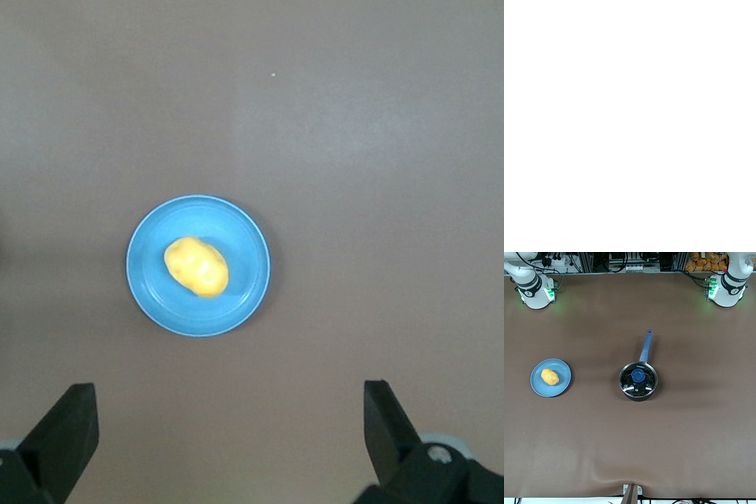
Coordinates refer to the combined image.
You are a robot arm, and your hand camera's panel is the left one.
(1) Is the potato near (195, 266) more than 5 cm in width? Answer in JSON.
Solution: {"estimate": true}
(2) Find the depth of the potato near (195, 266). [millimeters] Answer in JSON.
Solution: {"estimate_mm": 589}
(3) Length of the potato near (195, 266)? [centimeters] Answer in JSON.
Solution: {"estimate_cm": 9}
